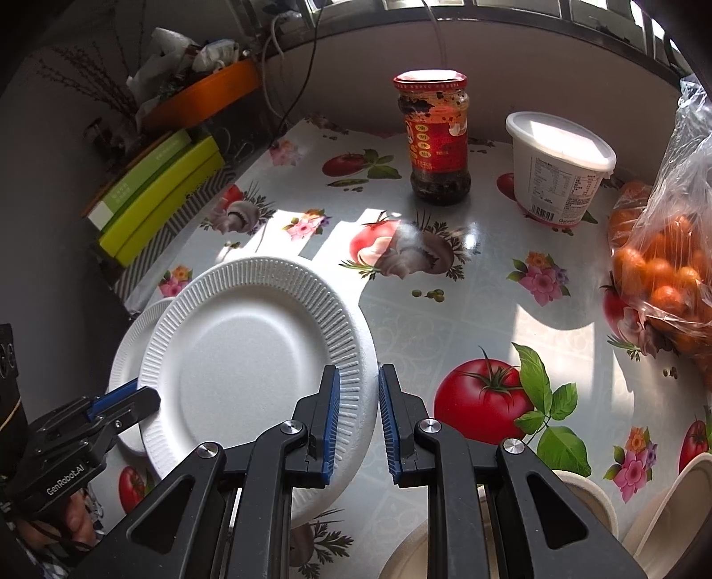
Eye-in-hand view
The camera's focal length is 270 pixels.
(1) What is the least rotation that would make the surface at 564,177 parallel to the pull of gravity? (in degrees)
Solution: 11
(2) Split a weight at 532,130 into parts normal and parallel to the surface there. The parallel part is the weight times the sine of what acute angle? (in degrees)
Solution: 2
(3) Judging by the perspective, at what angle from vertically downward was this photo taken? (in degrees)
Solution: 39
